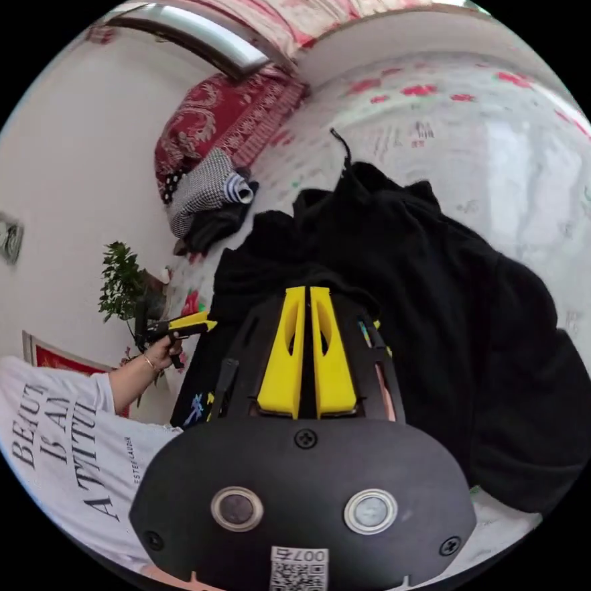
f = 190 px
Prompt: Does the point at (x=456, y=386) fall at a range of less than 10 centimetres from the camera?
Response: No

Prompt: Does the point at (x=464, y=289) fall at a range of less than 10 centimetres from the camera?
Response: No

Prompt: Does the point at (x=443, y=362) fall at a range of less than 40 centimetres from the camera?
Response: Yes

Prompt: Does the point at (x=157, y=191) fall at a range of less than 300 centimetres from the camera?
Response: Yes

Prompt: Does the point at (x=210, y=145) fall at a range of less than 62 centimetres from the camera?
Response: No

Prompt: Does the point at (x=404, y=370) fall at a range of less than 50 centimetres from the camera?
Response: Yes

